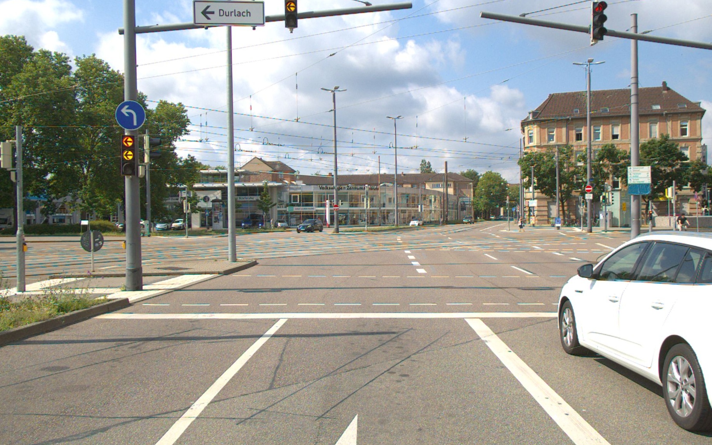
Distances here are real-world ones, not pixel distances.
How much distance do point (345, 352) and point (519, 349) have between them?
6.87 feet

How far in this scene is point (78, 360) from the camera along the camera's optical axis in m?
6.64

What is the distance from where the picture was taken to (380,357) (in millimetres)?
6957

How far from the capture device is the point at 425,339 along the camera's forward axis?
8133 mm

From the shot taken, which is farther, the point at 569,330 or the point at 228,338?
the point at 228,338

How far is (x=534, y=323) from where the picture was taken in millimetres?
9492

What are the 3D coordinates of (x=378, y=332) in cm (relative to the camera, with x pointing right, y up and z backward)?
(32, -148, -879)

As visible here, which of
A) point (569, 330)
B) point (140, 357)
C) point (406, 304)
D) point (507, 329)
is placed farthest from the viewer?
point (406, 304)

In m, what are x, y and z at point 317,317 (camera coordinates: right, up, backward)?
(-0.61, -1.44, -9.88)

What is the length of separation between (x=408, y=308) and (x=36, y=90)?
196 feet

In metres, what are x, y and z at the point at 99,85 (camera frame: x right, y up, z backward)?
(-30.95, 15.74, -75.33)

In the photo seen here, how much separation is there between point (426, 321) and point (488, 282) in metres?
6.41

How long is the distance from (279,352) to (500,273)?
12.6 meters

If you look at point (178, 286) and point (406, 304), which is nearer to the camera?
point (406, 304)

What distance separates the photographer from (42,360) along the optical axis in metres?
6.71

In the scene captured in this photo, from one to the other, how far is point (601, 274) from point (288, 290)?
813cm

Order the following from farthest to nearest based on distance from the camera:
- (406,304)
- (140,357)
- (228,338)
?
1. (406,304)
2. (228,338)
3. (140,357)

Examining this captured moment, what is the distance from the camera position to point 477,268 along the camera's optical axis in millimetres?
20120

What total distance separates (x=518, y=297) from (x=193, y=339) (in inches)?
279

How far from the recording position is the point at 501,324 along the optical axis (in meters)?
9.45

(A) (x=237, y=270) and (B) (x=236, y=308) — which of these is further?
(A) (x=237, y=270)

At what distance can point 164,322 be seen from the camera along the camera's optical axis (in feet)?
30.8

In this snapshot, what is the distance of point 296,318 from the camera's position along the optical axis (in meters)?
9.82
